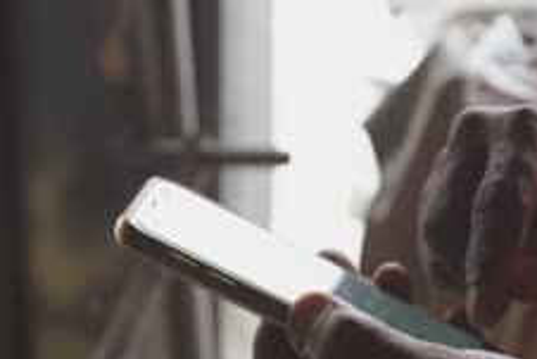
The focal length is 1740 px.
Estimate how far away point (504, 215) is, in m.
0.61
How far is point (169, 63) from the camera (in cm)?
90.3
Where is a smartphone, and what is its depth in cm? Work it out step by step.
Pixel: (257, 265)
Edge pixels: (124, 212), (481, 345)
Apparent span = √((481 - 124)² + (345 - 212)²) = 381 px
Actual span ≈ 14.0 cm
Distance from the camera = focal length · actual span / apparent span = 1740 · 14.0 / 381 = 63.9 cm
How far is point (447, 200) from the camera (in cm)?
63.6
